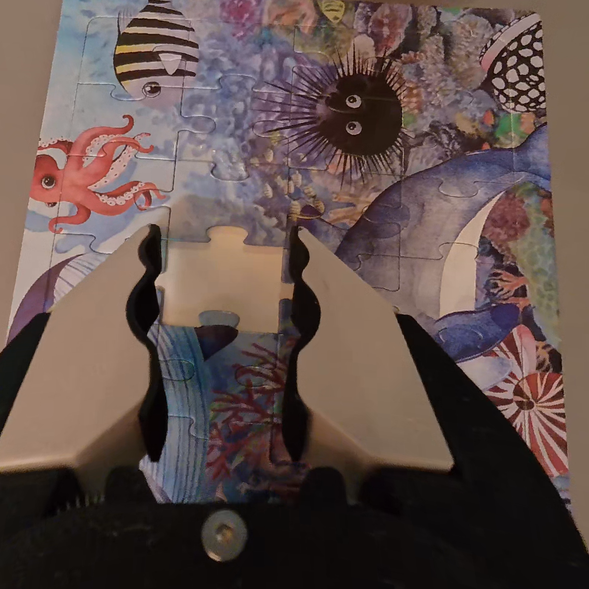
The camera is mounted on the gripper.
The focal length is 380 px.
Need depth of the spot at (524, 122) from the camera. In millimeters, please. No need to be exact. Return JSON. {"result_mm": 179}
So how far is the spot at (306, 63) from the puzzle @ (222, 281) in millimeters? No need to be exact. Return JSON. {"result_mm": 104}
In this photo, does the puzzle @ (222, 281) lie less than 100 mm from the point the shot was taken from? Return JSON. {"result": false}
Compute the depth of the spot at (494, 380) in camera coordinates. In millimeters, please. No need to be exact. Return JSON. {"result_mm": 164}
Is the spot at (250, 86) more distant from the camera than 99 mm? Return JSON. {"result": true}
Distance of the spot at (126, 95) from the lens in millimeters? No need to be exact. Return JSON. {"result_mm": 153}
